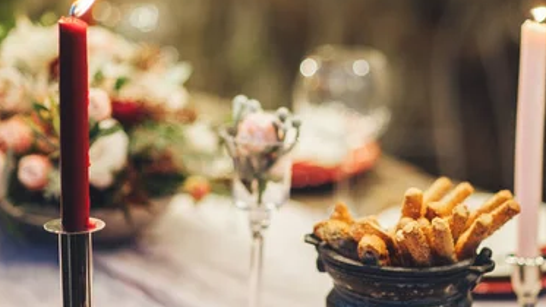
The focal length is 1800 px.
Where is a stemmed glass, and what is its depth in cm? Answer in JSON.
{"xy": [261, 203], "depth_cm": 163.1}
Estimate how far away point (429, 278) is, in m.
1.44
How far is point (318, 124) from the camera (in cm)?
217.1
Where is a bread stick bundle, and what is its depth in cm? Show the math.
Location: (420, 227)
Edge pixels: (321, 240), (520, 209)
Apparent size = √((520 - 321)² + (240 - 209)²) = 201 px
Actual size ≈ 16.5 cm
Depth = focal length × actual size / apparent size = 1800 × 16.5 / 201 = 147.8 cm
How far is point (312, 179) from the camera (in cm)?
216.6
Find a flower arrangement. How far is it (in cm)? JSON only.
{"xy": [21, 120], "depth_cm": 181.2}
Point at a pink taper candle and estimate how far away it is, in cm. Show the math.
Location: (532, 127)
Edge pixels: (526, 256), (537, 8)
Apparent size = √((537 - 526)² + (256 - 8)²) = 248 px
Actual size ≈ 22.0 cm
Depth = focal length × actual size / apparent size = 1800 × 22.0 / 248 = 159.7 cm
